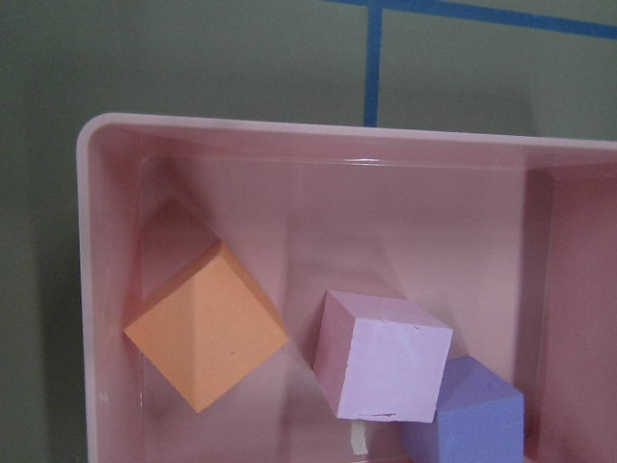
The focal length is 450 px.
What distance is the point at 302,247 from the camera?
306 millimetres

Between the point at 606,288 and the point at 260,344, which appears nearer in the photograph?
the point at 260,344

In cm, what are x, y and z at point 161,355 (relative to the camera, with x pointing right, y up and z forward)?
(-7.7, -6.4, 23.6)

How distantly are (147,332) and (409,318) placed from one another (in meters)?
0.151

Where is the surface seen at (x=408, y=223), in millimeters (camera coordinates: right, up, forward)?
(72, 7, 321)

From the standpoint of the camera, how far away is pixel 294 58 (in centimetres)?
29.1

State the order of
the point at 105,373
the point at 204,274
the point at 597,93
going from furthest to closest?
1. the point at 597,93
2. the point at 204,274
3. the point at 105,373

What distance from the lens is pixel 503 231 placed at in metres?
0.340

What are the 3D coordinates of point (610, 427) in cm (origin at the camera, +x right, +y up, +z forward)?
(20.9, -13.4, 30.7)

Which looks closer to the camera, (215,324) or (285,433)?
(215,324)

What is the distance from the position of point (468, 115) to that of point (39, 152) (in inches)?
11.18

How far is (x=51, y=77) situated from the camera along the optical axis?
26.1cm

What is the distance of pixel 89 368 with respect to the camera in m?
0.188

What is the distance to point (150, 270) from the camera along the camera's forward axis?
287 mm

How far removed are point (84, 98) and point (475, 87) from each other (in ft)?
0.858

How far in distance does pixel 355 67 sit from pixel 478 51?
0.094 m

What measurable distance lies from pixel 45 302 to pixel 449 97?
0.300 meters

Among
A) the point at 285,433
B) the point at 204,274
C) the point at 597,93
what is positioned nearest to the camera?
the point at 204,274

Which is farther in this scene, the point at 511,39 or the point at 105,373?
the point at 511,39

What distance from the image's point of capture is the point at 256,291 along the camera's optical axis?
10.59 inches

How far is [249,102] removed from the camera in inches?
11.35

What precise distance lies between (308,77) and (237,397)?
0.728ft

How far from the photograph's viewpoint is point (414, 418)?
26.9cm
